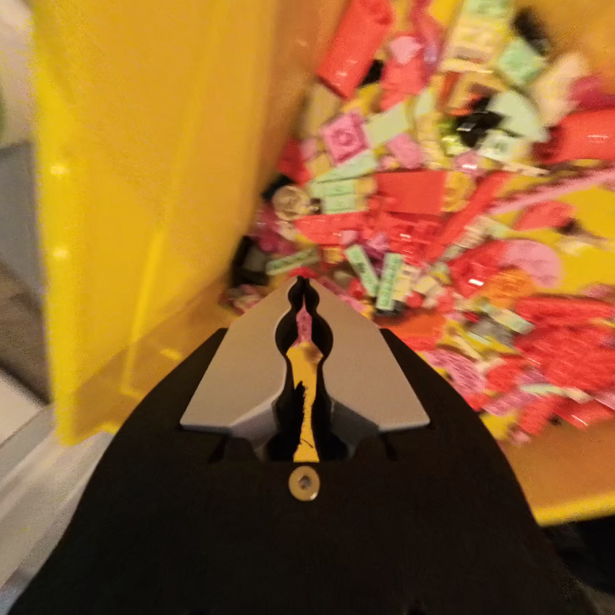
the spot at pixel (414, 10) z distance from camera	87 mm.
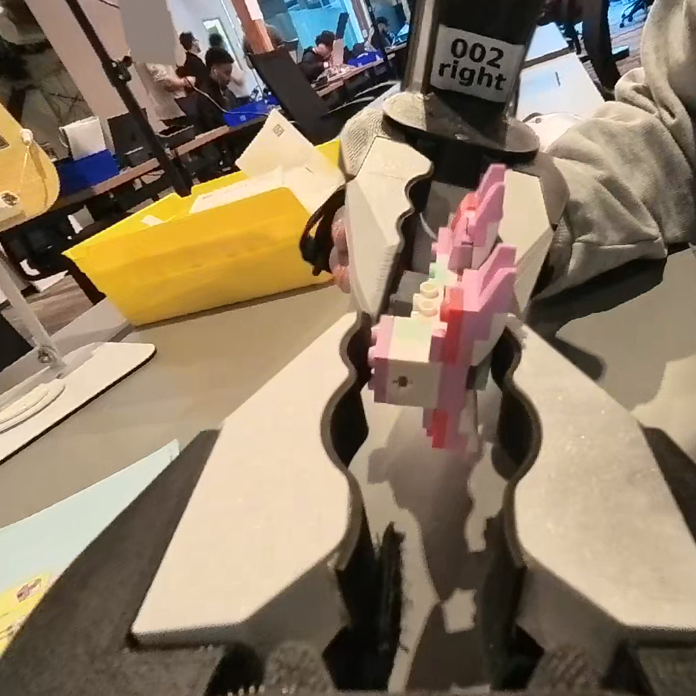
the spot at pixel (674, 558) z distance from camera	63 mm.
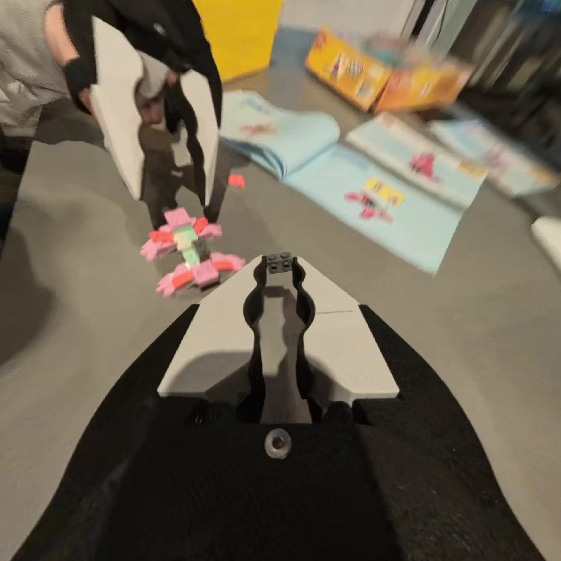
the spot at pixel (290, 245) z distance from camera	227 mm.
